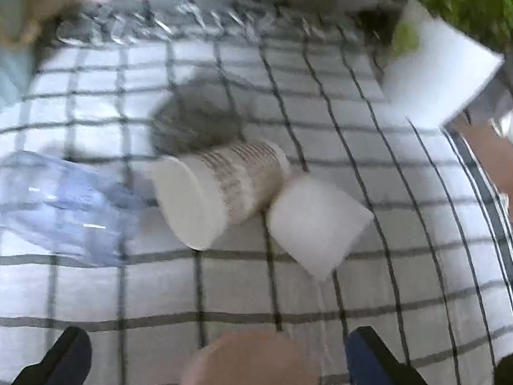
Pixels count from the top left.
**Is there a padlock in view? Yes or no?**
no

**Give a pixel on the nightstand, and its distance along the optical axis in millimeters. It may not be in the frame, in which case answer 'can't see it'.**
can't see it

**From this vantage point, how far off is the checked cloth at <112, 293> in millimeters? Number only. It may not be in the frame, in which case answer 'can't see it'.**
256

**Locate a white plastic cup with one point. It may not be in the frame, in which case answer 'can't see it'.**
<320, 224>

